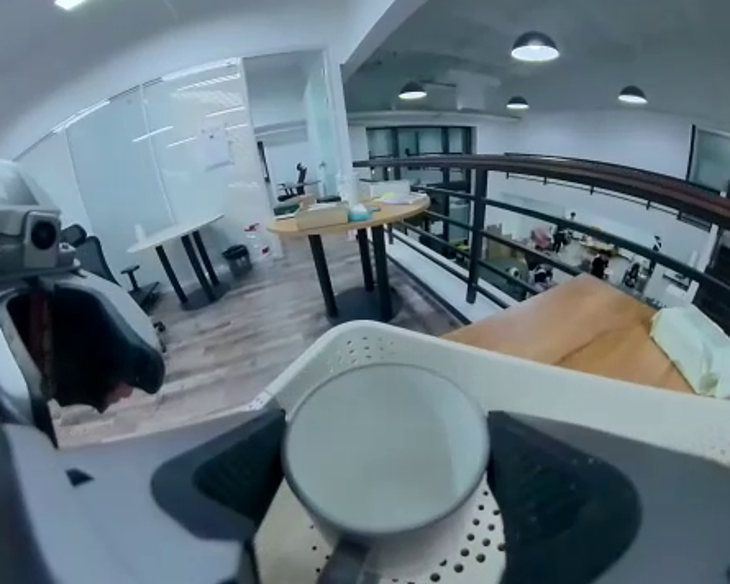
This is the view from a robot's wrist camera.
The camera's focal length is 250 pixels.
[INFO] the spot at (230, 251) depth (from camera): 256 cm.
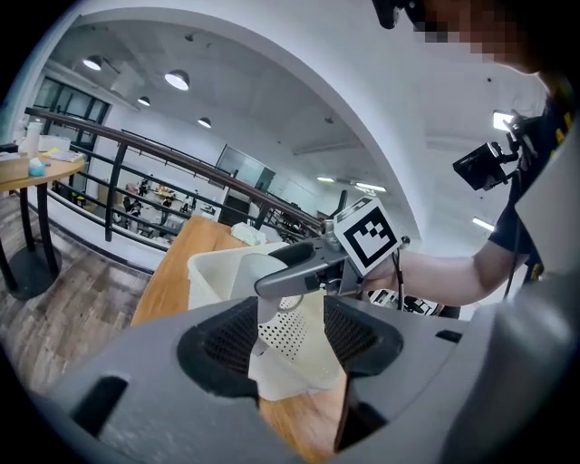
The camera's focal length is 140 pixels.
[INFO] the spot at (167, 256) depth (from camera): 29 cm.
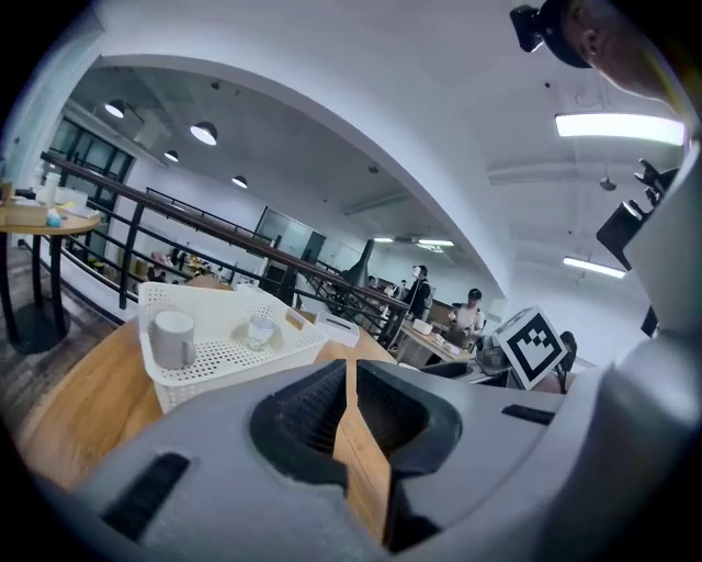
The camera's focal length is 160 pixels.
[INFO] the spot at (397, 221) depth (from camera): 513 cm.
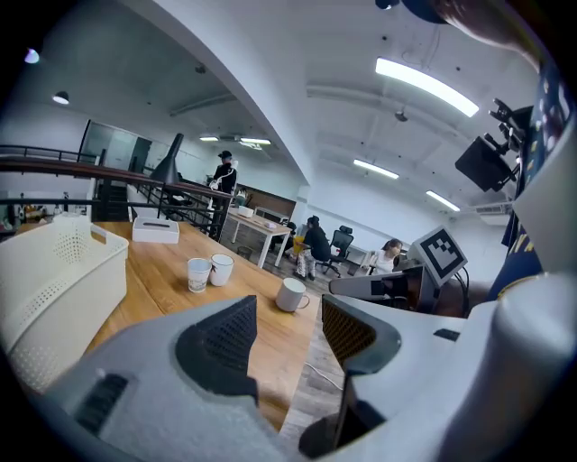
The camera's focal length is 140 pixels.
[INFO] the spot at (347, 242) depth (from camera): 309 cm.
